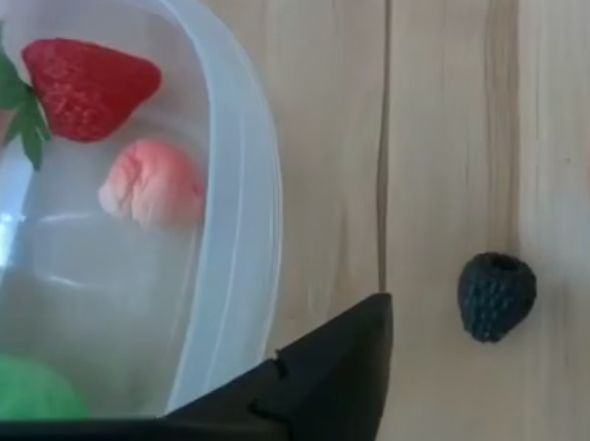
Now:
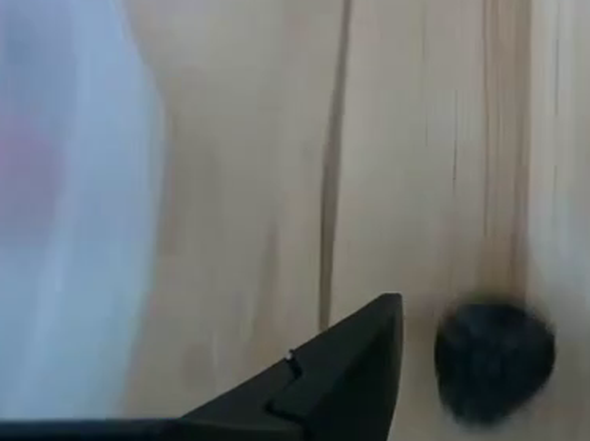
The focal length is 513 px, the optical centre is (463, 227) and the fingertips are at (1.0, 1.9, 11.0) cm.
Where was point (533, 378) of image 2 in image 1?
[523, 307]
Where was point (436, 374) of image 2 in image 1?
[458, 305]
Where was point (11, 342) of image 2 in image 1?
[184, 296]
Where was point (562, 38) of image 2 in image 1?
[541, 71]
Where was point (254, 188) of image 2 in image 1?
[331, 183]
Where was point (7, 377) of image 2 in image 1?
[183, 318]
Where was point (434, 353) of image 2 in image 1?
[457, 291]
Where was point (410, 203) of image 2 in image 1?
[437, 193]
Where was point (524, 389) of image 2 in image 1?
[517, 315]
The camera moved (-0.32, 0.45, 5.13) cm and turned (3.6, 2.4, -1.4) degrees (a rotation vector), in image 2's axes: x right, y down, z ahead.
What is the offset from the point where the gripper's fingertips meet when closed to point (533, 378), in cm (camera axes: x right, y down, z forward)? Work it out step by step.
In image 1: (523, 307)
Lens distortion: small
Without the rotation = (523, 307) rotated by (-3.6, -2.4, 1.4) degrees = (500, 341)
Parallax in y = 341 − 378 = -37 px
Pixels from centre = 341 − 227 = 114 px
Depth = (focal length × move down − pixels from centre × move ahead) ÷ parallax = (513 × 0.45 − 114 × 5.13) ÷ (-37) = (230.85 − 584.82) ÷ (-37) = -353.97 ÷ (-37) = 9.6 cm
Right of the camera = (x − centre x) × depth ÷ focal length = (533 − 463) × 9.6 ÷ 513 = 1.3 cm
Down from the camera = (y − centre y) × depth ÷ focal length = (378 − 227) × 9.6 ÷ 513 = 2.8 cm
Offset = (right, down, depth) − fingertips = (1.3, 2.8, 9.6) − (1.0, 1.9, 11.0) = (0.3, 0.9, -1.4) cm
Would the fingertips close on that exact spot? yes
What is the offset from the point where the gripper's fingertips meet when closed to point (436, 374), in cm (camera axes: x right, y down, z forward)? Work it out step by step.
In image 1: (458, 305)
Lens distortion: small
Without the rotation = (458, 305) rotated by (-3.6, -2.4, 1.4) degrees = (434, 338)
Parallax in y = 338 − 374 = -36 px
Pixels from centre = 338 − 227 = 111 px
Depth = (focal length × move down − pixels from centre × move ahead) ÷ parallax = (513 × 0.45 − 111 × 5.13) ÷ (-36) = (230.85 − 569.43) ÷ (-36) = -338.58 ÷ (-36) = 9.4 cm
Right of the camera = (x − centre x) × depth ÷ focal length = (436 − 463) × 9.4 ÷ 513 = -0.5 cm
Down from the camera = (y − centre y) × depth ÷ focal length = (374 − 227) × 9.4 ÷ 513 = 2.7 cm
Offset = (right, down, depth) − fingertips = (-0.5, 2.7, 9.4) − (1.0, 1.9, 11.0) = (-1.5, 0.8, -1.6) cm
Would the fingertips close on that exact spot? yes
